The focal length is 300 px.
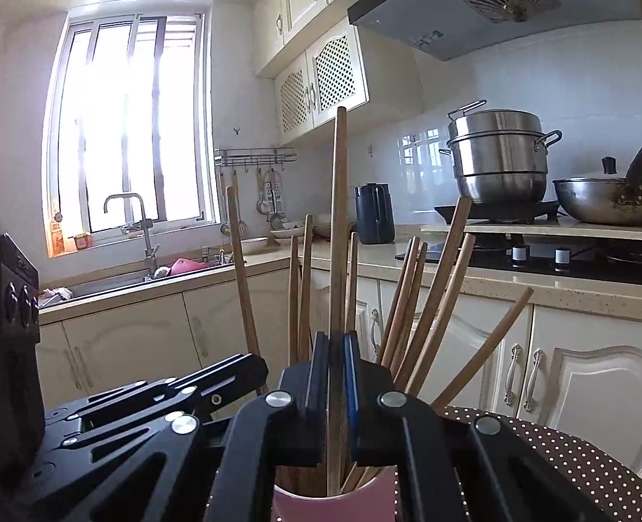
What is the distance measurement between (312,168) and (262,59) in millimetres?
716

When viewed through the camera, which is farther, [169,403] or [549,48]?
[549,48]

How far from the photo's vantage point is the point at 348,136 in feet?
4.988

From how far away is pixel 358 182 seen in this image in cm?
161.8

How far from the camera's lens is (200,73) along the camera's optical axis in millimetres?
1392

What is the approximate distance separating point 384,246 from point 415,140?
567mm

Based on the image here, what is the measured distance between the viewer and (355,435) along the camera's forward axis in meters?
0.071

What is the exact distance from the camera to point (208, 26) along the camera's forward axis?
1.306 m

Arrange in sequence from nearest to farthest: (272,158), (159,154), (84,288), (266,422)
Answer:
(266,422) < (84,288) < (159,154) < (272,158)

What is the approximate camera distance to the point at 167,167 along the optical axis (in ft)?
4.589

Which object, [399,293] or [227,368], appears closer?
[227,368]

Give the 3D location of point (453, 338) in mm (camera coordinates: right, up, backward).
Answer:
(285, -166, -597)

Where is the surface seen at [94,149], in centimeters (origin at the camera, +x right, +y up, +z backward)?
(-117.0, 56.9, -115.9)

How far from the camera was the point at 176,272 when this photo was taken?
1055 millimetres

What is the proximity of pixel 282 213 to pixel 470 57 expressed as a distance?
1.218 metres

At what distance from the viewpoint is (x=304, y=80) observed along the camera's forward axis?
4.279ft

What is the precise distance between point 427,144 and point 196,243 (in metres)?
1.162

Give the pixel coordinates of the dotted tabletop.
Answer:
[596, 478]
